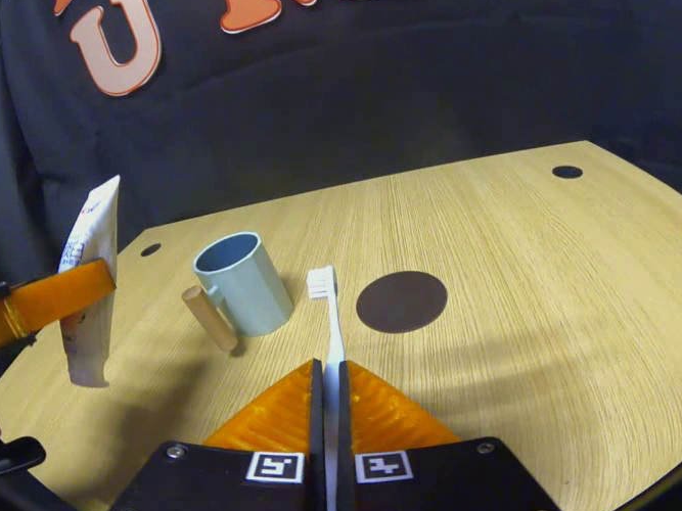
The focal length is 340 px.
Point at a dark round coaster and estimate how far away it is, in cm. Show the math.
Pixel: (401, 299)
Opposite edges: (357, 311), (446, 293)
Size in pixels = √((446 − 357)² + (311 − 293)²) = 91 px
Physical size ≈ 8.6 cm
Distance from the camera = focal length × physical size ÷ size in pixels = 340 × 8.6 ÷ 91 = 32.1 cm
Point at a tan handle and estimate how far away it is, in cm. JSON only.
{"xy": [196, 299], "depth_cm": 26.6}
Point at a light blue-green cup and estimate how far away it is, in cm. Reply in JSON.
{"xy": [237, 274], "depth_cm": 27.9}
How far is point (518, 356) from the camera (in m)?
0.20
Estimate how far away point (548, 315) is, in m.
0.22
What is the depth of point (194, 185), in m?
0.71
